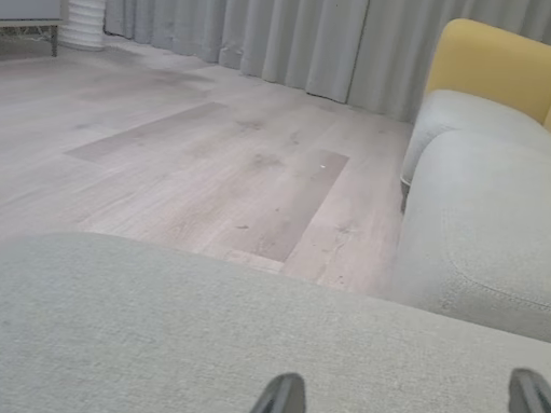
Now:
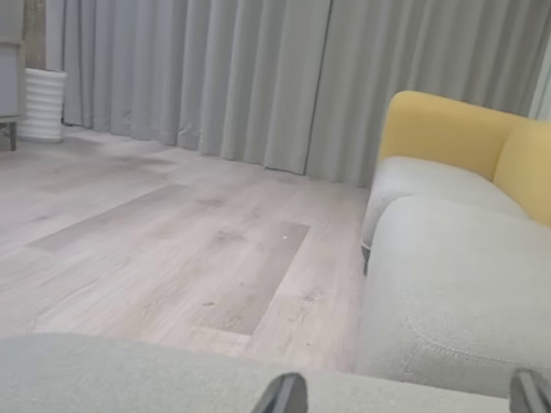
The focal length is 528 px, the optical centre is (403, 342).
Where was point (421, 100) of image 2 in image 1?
[475, 31]
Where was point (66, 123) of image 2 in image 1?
[107, 31]
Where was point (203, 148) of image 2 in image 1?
[244, 67]
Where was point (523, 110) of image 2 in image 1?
out of view
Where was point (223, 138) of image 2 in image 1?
[266, 59]
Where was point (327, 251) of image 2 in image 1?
[365, 185]
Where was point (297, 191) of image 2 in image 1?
[337, 120]
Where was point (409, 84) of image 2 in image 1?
[464, 12]
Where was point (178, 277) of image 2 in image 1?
[214, 198]
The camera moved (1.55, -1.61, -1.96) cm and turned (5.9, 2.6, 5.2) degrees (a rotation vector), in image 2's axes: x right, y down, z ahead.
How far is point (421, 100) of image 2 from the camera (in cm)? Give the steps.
Match in image 1: (475, 31)
Lens distortion: small
Without the rotation = (475, 31) rotated by (-5.9, -2.6, -5.2) degrees = (423, 97)
Shift in y = 97 − 100 = -3 px, too small to triangulate
Estimated depth ≈ 281.9 cm
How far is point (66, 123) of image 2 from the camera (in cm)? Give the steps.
Match in image 1: (107, 31)
Lens distortion: too large to triangulate
Estimated depth ≈ 352.1 cm
